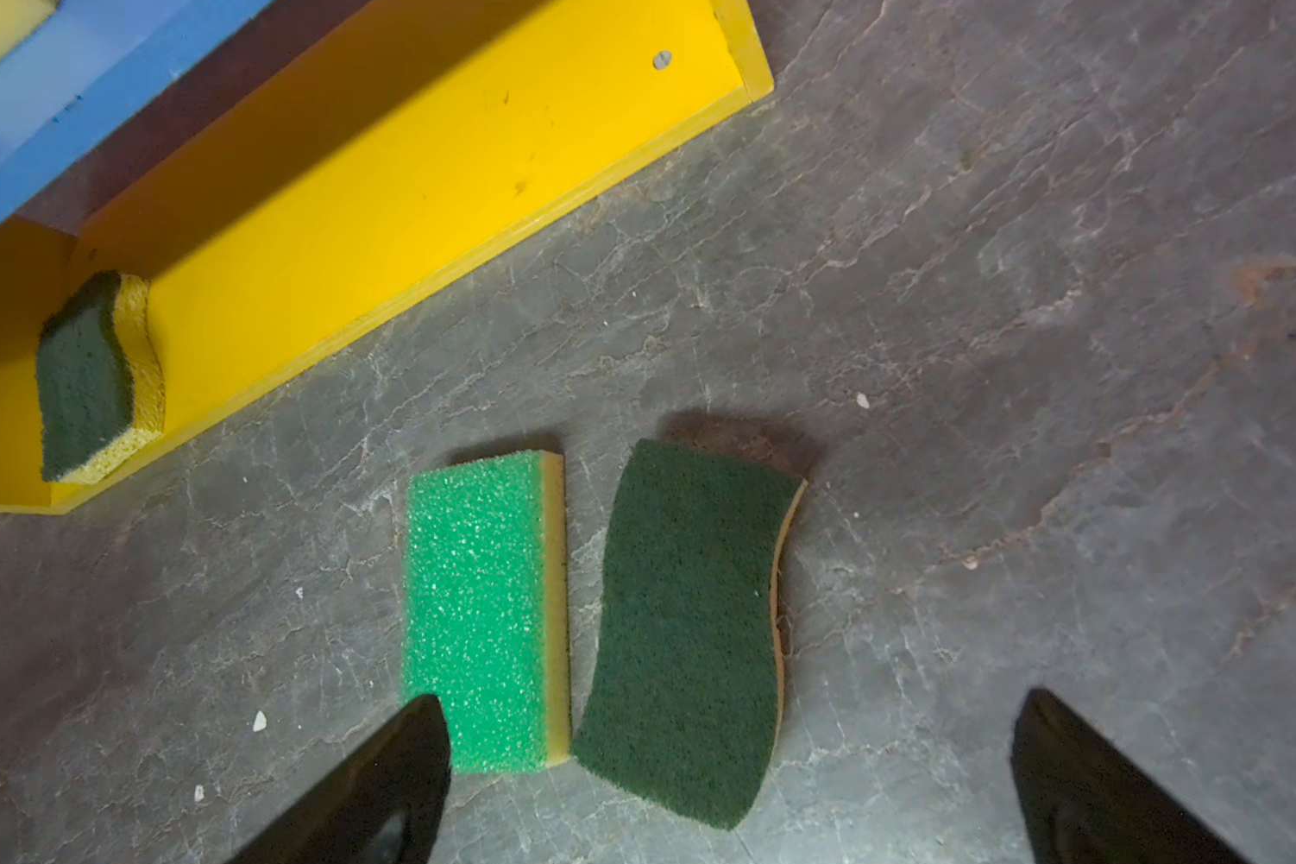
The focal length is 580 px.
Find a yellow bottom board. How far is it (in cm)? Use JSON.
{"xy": [487, 96], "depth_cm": 30.9}
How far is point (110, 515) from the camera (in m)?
0.36
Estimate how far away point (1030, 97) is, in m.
0.23
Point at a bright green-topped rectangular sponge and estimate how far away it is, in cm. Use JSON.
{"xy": [487, 509], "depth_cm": 24.4}
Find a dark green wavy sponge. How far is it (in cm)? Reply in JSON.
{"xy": [677, 732], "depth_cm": 19.4}
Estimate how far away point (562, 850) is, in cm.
22.4
